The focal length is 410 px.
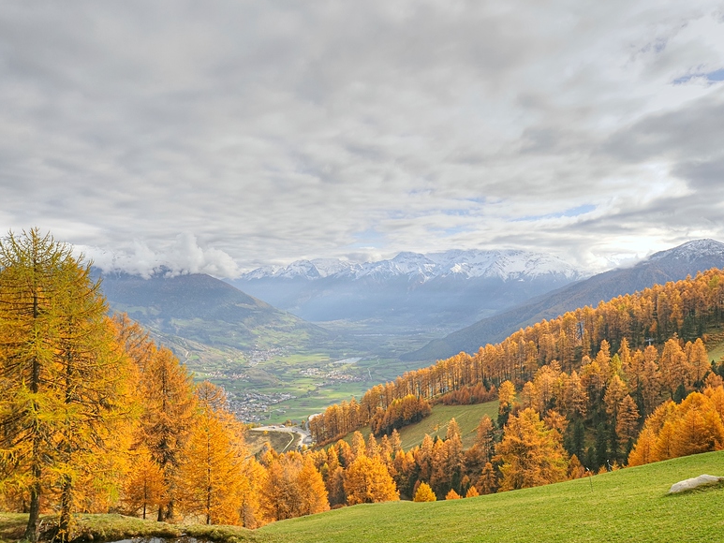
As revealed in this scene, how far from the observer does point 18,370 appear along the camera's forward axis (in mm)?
20057

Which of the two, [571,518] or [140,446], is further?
[140,446]

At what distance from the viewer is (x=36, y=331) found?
19726 mm

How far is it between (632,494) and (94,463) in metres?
31.7

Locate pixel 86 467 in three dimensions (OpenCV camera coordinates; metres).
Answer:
(-14.01, 10.03, 21.01)

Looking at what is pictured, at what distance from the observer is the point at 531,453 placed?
5926 cm

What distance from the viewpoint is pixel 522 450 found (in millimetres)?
60060

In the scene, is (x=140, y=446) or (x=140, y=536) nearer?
(x=140, y=536)

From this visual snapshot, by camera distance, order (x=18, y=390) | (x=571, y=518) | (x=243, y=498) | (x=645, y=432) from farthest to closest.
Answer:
(x=645, y=432) > (x=243, y=498) > (x=571, y=518) > (x=18, y=390)

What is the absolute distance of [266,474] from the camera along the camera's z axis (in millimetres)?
56428

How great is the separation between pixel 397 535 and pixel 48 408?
19.9 m

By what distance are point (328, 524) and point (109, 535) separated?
49.5ft

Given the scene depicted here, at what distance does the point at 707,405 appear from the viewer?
53.8m

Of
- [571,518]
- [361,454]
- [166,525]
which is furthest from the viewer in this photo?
[361,454]

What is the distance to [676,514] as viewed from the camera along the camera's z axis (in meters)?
20.1

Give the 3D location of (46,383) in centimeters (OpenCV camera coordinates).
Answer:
(-1571, 561, 2068)

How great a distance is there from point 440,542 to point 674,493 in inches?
562

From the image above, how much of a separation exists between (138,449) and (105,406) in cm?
953

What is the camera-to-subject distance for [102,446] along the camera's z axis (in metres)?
21.8

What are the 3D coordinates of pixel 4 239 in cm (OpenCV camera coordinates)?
(-1815, -161, 2127)

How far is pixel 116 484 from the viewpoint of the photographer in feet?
70.1

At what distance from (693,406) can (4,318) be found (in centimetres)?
7403

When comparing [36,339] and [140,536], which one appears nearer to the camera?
[36,339]
